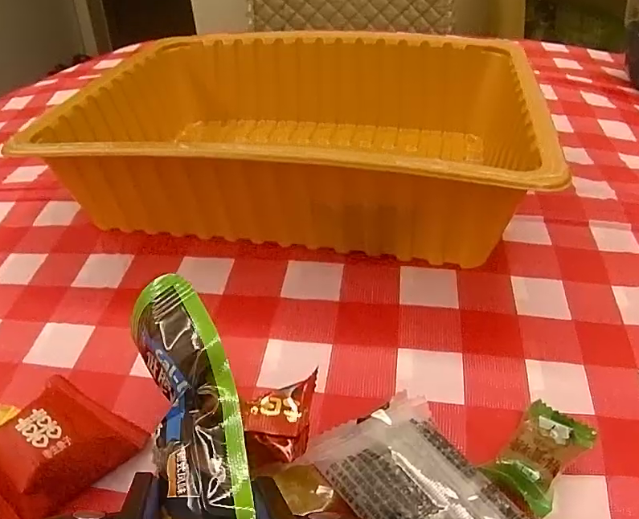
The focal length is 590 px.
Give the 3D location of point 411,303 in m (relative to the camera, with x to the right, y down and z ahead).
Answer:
(0.042, 0.019, 0.274)

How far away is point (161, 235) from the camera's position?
32.5 cm

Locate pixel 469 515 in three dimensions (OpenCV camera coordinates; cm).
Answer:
(4.6, 7.2, 16.1)

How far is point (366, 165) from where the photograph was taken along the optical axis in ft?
0.80

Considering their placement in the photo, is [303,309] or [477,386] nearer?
[477,386]

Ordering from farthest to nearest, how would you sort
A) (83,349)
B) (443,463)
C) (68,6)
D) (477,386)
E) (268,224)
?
(68,6)
(268,224)
(83,349)
(477,386)
(443,463)

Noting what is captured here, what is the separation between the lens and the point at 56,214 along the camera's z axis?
1.156ft

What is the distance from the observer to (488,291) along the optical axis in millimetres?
280

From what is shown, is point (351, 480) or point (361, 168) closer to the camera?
point (351, 480)

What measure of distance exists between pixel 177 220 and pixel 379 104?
0.613 feet

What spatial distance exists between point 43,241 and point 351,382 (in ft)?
0.68

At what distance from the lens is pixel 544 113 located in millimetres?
288

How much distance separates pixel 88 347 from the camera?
25.5cm

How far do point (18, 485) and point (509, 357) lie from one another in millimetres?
197

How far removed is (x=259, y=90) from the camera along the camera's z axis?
43.7 centimetres

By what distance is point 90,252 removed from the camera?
0.32m

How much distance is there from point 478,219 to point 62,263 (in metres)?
0.22

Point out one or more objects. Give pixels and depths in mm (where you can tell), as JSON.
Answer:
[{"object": "green-edged dark snack packet", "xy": [196, 424], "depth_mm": 137}, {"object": "clear dark packet", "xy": [413, 474]}, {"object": "green candy", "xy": [538, 446], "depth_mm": 192}, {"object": "small red sachet", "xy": [280, 424], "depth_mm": 193}]
